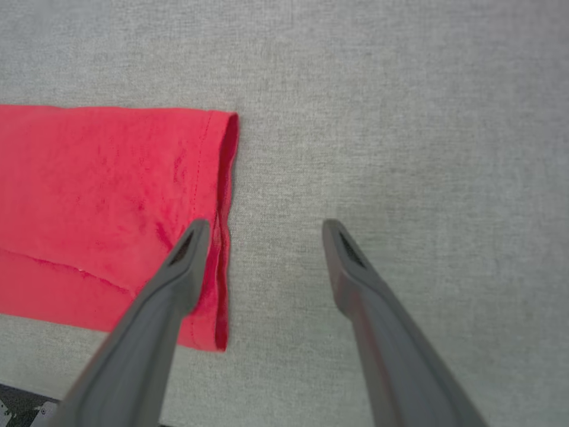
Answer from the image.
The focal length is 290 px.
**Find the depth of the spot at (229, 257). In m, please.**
0.171 m.

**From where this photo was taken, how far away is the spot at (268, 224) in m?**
0.169 m.

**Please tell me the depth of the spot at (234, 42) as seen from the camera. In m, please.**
0.182 m.

